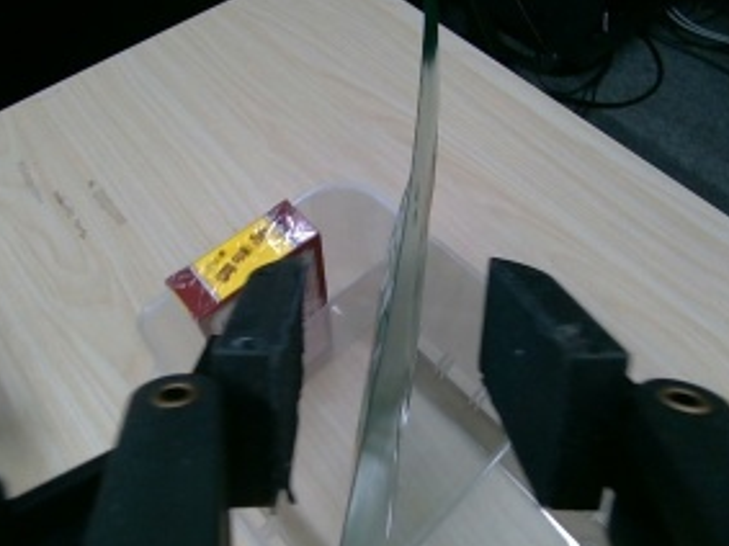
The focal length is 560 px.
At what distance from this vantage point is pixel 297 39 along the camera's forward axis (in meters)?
0.474

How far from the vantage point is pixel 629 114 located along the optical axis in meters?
1.329

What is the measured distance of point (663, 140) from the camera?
1288 millimetres

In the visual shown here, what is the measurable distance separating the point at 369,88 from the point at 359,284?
21.1cm

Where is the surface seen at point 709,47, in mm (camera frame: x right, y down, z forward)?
(873, -572, 1437)

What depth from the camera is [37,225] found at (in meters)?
0.376

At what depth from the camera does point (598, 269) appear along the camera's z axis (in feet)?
1.174

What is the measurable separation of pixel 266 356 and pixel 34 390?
1.021ft

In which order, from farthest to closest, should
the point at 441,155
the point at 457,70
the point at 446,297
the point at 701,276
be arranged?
the point at 457,70, the point at 441,155, the point at 701,276, the point at 446,297

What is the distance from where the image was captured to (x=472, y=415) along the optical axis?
31.0 centimetres

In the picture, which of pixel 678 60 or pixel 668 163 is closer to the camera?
pixel 668 163

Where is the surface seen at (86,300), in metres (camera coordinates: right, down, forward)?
(-0.177, 0.017, 0.347)

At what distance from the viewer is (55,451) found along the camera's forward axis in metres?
0.300

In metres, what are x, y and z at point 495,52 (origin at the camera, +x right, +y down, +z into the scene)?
(0.326, -0.549, 1.396)

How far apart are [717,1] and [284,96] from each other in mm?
1492

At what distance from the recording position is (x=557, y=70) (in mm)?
1374

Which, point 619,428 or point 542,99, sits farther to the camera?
point 542,99

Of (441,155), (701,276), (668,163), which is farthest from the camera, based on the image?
(668,163)

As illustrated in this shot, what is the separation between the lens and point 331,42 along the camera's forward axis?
47.2cm

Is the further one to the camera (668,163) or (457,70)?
(668,163)

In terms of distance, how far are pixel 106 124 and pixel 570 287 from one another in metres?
0.359

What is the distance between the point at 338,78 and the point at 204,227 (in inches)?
6.71

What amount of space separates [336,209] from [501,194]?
0.482 ft
